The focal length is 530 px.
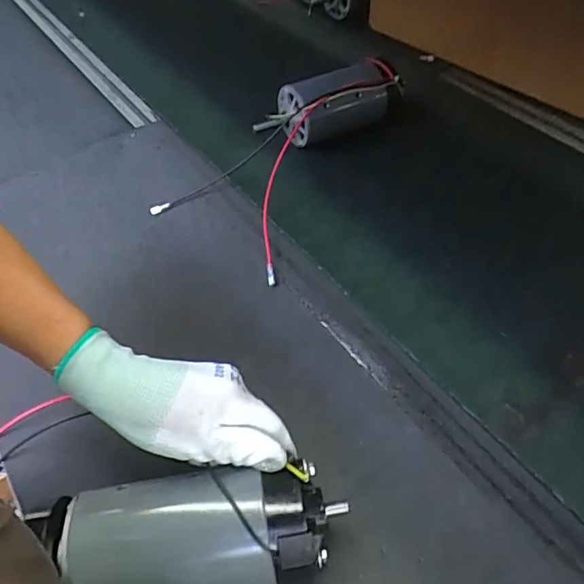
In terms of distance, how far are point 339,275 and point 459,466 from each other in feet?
0.77

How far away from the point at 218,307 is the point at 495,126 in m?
0.37

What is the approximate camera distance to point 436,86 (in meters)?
0.73

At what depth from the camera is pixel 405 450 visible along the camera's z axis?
1.425ft

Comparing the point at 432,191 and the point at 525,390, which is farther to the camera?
the point at 432,191

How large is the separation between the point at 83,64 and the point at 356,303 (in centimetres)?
75.9

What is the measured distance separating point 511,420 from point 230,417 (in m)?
0.24

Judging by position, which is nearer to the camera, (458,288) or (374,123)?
(458,288)

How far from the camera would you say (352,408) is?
46.6cm

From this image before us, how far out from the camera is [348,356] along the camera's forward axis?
497mm

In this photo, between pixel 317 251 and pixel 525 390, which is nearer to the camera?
pixel 525 390

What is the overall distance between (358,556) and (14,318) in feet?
0.95

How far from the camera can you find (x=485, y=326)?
0.51m

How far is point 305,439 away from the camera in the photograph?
0.45 metres

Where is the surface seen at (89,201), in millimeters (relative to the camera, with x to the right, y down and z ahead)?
(-274, -123, 715)

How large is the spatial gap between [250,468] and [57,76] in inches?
37.15

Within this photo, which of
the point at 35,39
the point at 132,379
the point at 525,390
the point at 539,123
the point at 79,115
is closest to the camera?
the point at 132,379

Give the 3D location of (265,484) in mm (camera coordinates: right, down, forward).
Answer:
(-18, 129, 353)

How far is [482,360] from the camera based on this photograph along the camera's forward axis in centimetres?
48.4

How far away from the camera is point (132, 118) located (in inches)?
32.17

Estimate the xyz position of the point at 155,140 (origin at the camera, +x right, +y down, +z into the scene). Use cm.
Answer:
(-19.7, -21.9, 76.2)

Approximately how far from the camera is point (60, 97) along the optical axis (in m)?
0.96

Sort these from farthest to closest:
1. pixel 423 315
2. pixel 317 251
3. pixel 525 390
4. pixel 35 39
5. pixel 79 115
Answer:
pixel 35 39 → pixel 79 115 → pixel 317 251 → pixel 423 315 → pixel 525 390
